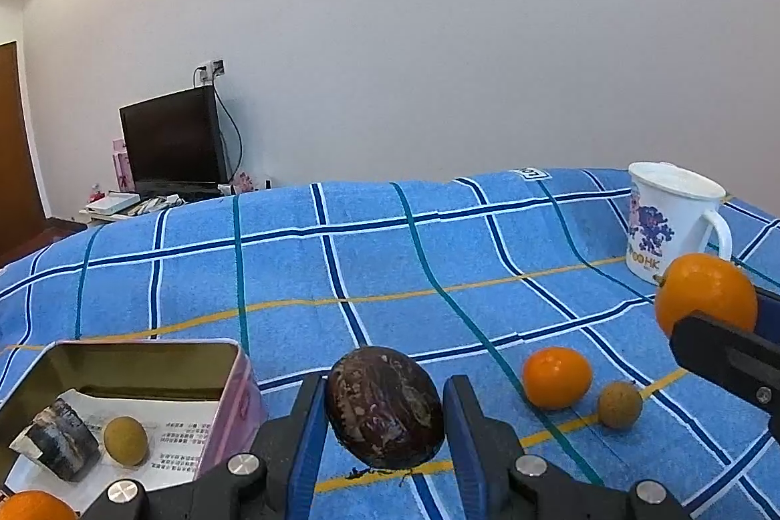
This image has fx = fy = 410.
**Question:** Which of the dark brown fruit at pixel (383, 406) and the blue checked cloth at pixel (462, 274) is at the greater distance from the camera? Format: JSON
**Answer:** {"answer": "blue checked cloth"}

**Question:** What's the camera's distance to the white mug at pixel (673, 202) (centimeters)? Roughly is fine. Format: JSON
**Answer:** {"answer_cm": 27}

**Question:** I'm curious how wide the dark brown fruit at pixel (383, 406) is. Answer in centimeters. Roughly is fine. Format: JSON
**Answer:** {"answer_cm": 3}

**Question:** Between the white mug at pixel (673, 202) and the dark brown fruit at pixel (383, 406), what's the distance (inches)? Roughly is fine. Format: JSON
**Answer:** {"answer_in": 12}

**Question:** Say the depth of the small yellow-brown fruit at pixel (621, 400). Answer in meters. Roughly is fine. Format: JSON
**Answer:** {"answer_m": 0.18}

